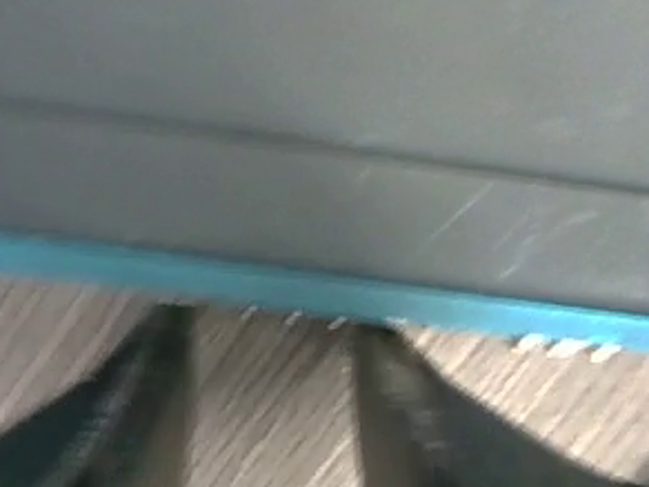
The picture puts the point at (458,156) at a depth of 108mm.
The picture puts the point at (525,350) at a depth of 161mm.
The picture puts the point at (570,332) at a depth of 114mm.
The picture puts the point at (325,156) at a depth of 107mm.
The picture puts the point at (201,454) at a depth of 161mm.
The picture puts the point at (645,3) at a depth of 105mm.
The camera is separated from the point at (316,121) by 106mm.
distance from the point at (645,3) to the point at (525,350) is roughly 73mm
